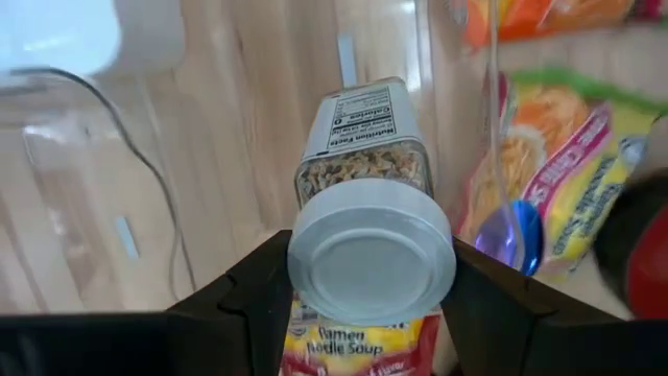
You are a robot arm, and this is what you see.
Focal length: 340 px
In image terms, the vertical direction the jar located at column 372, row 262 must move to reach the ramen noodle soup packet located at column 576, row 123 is up.
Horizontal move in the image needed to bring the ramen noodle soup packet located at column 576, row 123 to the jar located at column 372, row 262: left.
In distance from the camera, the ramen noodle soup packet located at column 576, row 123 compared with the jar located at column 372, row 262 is farther.
